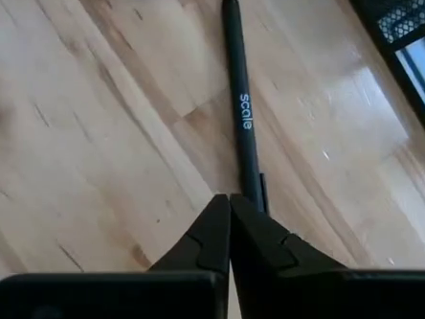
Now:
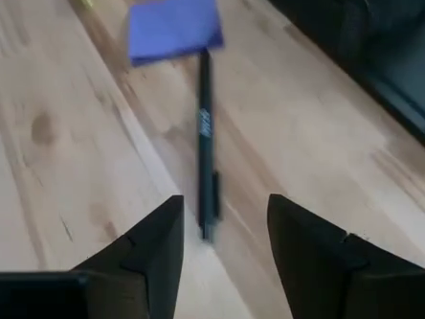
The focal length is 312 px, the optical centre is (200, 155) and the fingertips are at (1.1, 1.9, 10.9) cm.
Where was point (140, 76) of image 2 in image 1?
[132, 14]
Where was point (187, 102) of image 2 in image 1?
[207, 69]
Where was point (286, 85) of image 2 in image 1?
[323, 57]
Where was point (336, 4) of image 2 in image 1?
out of view
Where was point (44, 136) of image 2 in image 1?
out of view
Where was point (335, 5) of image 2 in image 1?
out of view
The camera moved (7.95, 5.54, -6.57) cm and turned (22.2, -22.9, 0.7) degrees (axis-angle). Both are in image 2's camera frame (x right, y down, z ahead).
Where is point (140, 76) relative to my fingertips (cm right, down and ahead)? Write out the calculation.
Same point in image 1: (132, 14)
Lens distortion: small
Without the rotation = (132, 14) rotated by (-22.2, 22.9, -0.7) degrees = (260, 145)
Parallax in x = 260 − 140 = 120 px
Pixels from centre = 260 − 200 = 60 px
Depth = (focal length × move right − pixels from centre × move ahead) / parallax = (312 × 7.95 − 60 × (-6.57)) / 120 = (2480.4 − (-394.2)) / 120 = 2874.6 / 120 = 24.0 cm
Right of the camera = (x − centre x) × depth / focal length = (140 − 200) × 24.0 / 312 = -4.6 cm
Down from the camera = (y − centre y) × depth / focal length = (76 − 155) × 24.0 / 312 = -6.1 cm
Offset = (right, down, depth) − fingertips = (-4.6, -6.1, 24.0) − (1.1, 1.9, 10.9) = (-5.7, -8.0, 13.1) cm
Would the fingertips close on that exact spot? no
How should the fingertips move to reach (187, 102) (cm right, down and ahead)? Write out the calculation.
Same point in image 1: (207, 69)
Lens distortion: small
Without the rotation = (207, 69) rotated by (-22.2, 22.9, -0.7) degrees = (339, 191)
Parallax in x = 339 − 187 = 152 px
Pixels from centre = 339 − 200 = 139 px
Depth = (focal length × move right − pixels from centre × move ahead) / parallax = (312 × 7.95 − 139 × (-6.57)) / 152 = (2480.4 − (-913.23)) / 152 = 3393.63 / 152 = 22.3 cm
Right of the camera = (x − centre x) × depth / focal length = (187 − 200) × 22.3 / 312 = -0.9 cm
Down from the camera = (y − centre y) × depth / focal length = (102 − 155) × 22.3 / 312 = -3.8 cm
Offset = (right, down, depth) − fingertips = (-0.9, -3.8, 22.3) − (1.1, 1.9, 10.9) = (-2.0, -5.7, 11.4) cm
Would the fingertips close on that exact spot? no
